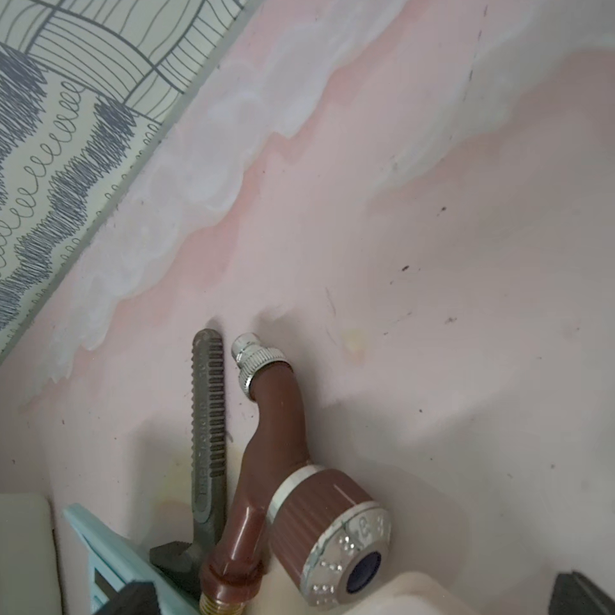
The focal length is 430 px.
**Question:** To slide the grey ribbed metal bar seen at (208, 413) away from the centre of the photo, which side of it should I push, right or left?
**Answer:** Right.

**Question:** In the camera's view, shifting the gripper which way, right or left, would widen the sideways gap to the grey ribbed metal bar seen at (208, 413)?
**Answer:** Right.

